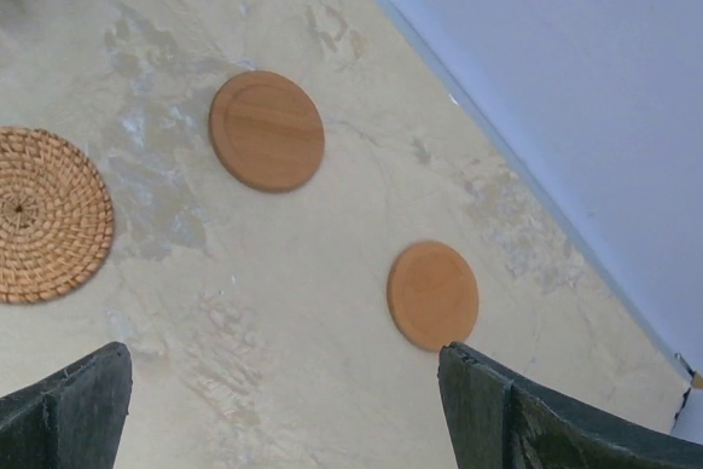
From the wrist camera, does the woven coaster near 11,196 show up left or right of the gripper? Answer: left
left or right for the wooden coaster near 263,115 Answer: left
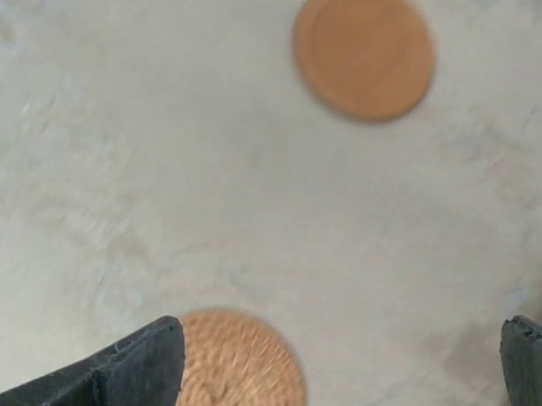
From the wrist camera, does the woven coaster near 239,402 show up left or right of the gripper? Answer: left
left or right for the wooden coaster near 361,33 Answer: right
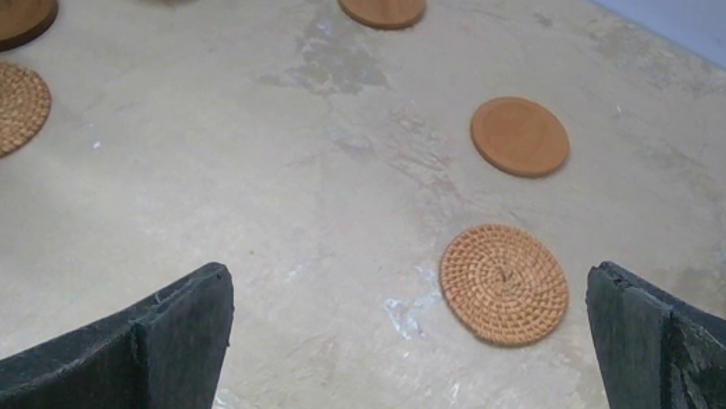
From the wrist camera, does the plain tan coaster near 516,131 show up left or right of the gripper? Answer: right
